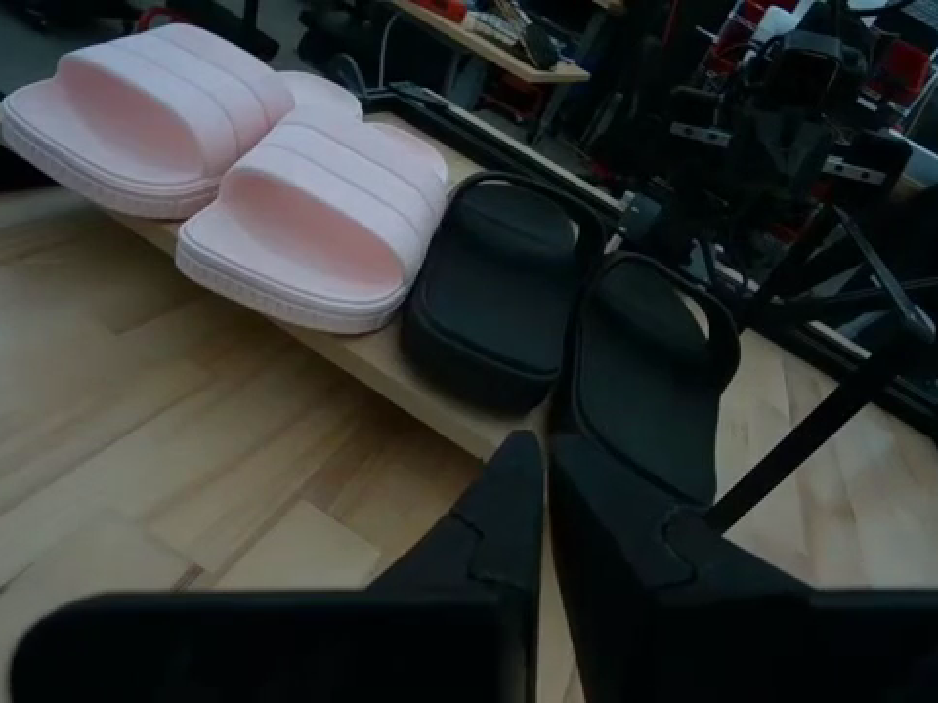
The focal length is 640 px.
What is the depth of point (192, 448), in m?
0.270
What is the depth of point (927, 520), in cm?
54.4
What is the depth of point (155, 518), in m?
0.239
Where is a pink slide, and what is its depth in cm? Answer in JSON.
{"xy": [307, 243], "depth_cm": 29.0}
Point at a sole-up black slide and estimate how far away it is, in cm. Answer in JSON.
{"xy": [514, 252], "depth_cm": 38.0}
